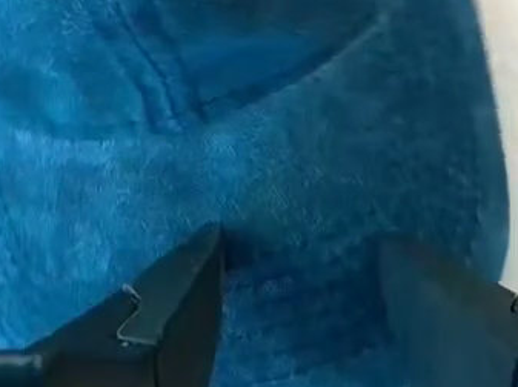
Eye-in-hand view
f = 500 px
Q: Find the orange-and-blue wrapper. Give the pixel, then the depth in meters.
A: I can't find the orange-and-blue wrapper in this picture.
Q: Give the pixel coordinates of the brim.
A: (297, 347)
